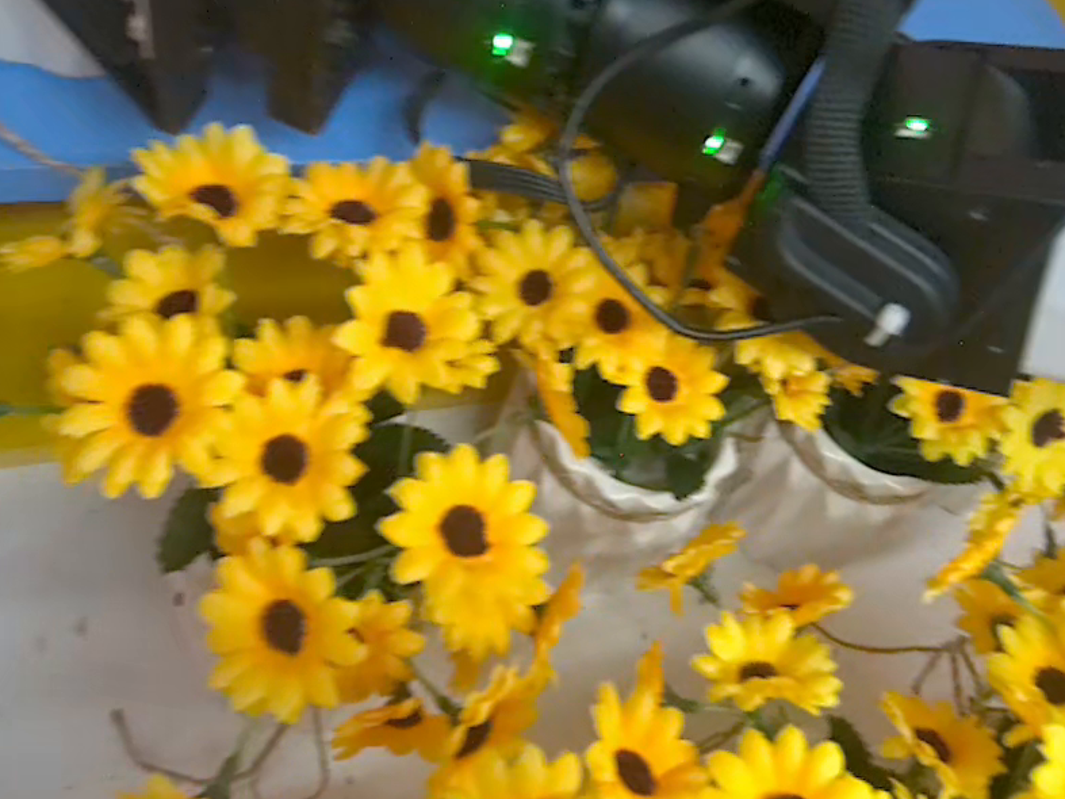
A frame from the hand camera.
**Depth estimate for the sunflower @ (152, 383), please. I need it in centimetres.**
Depth: 19.6 cm.

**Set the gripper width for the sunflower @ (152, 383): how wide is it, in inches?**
roughly 1.3 in

